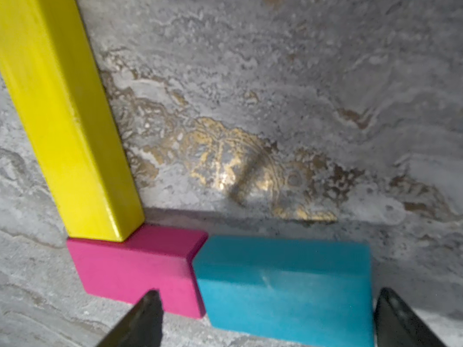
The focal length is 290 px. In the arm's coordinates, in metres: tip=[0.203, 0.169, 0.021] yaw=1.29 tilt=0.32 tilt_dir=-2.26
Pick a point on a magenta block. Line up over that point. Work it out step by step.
Magenta block: pixel (138, 268)
Where the gripper would land: (275, 301)
Gap right in the picture ≈ -0.056 m
Gap up in the picture ≈ -0.003 m
Picture right, in the arm's axes = (cos(yaw), sin(yaw)) = (cos(1.29), sin(1.29)) = (0.277, 0.961)
Picture up, in the arm's axes = (-sin(yaw), cos(yaw)) = (-0.961, 0.277)
Move = gap right × picture right + gap up × picture up = -0.056 × (0.277, 0.961) + (-0.003) × (-0.961, 0.277) = (-0.013, -0.055) m
Target = tip + move = (0.203, 0.169) + (-0.013, -0.055) = (0.190, 0.114) m
Length of the move = √((-0.013)² + (-0.055)²) = 0.057 m
Lined up to begin with (within 0.02 m)? 0.057 ≥ 0.02, so no
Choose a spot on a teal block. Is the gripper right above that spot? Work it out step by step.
Teal block: pixel (282, 287)
Where the gripper would land: (275, 301)
Gap right in the picture ≈ 0.002 m
Gap up in the picture ≈ 0.006 m
Picture right, in the arm's axes = (cos(yaw), sin(yaw)) = (cos(1.29), sin(1.29)) = (0.277, 0.961)
Picture up, in the arm's axes = (-sin(yaw), cos(yaw)) = (-0.961, 0.277)
Move = gap right × picture right + gap up × picture up = 0.002 × (0.277, 0.961) + 0.006 × (-0.961, 0.277) = (-0.005, 0.004) m
Target = tip + move = (0.203, 0.169) + (-0.005, 0.004) = (0.198, 0.173) m
Length of the move = √((-0.005)² + 0.004²) = 0.006 m
Lined up (within 0.02 m)? 0.006 < 0.02, so yes
